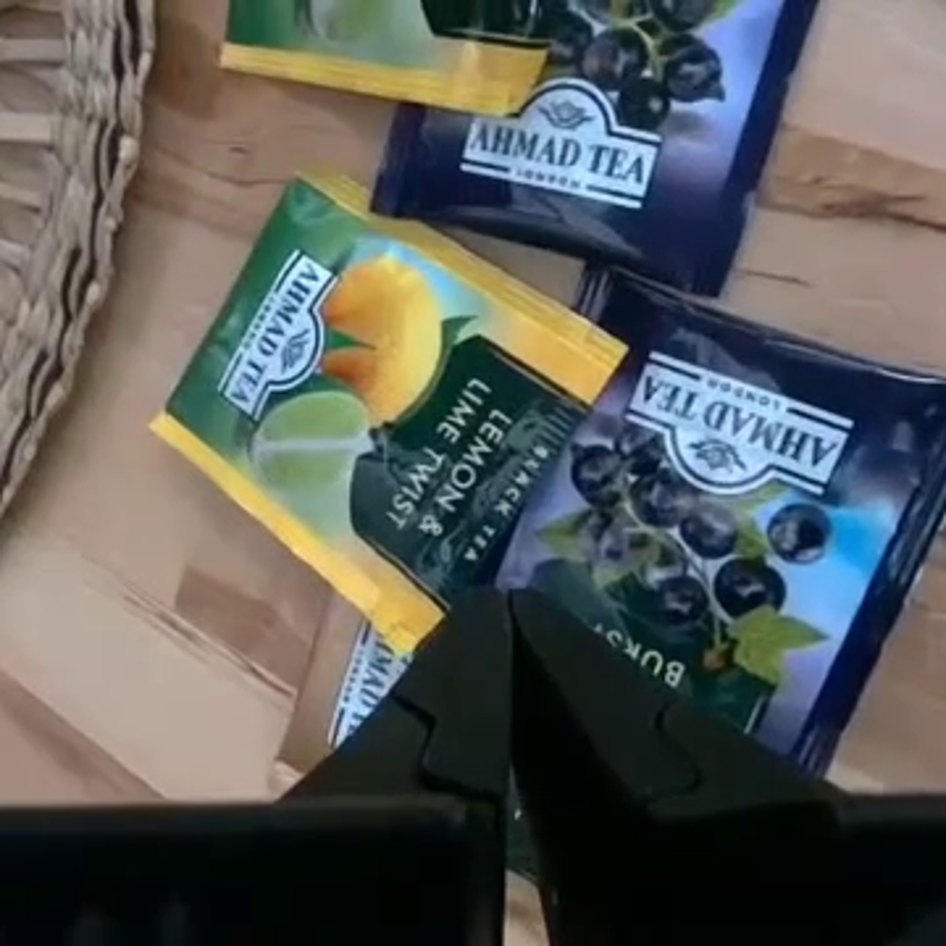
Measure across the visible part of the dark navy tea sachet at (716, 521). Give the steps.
Actual size: about 5.3 cm
Edges: (559, 471), (910, 583)
Apparent size = sqrt((910 - 559)^2 + (583 - 471)^2) = 368 px
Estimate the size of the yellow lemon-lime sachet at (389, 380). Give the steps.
Actual size: about 6.3 cm
Edges: (291, 546), (466, 253)
Apparent size = sqrt((466 - 291)^2 + (546 - 253)^2) = 341 px
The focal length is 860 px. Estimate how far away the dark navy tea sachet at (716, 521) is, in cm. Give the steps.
Depth = focal length * actual size / apparent size = 860 * 5.3 / 368 = 12.4 cm
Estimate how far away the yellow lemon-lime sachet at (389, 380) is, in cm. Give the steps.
Depth = focal length * actual size / apparent size = 860 * 6.3 / 341 = 15.9 cm
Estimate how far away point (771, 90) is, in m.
0.125
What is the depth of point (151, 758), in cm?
19.4
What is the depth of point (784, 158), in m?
0.126
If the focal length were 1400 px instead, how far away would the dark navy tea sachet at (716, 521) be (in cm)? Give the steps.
Depth = focal length * actual size / apparent size = 1400 * 5.3 / 368 = 20.2 cm
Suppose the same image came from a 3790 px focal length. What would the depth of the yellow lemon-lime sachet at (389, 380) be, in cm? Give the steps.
Depth = focal length * actual size / apparent size = 3790 * 6.3 / 341 = 70.0 cm
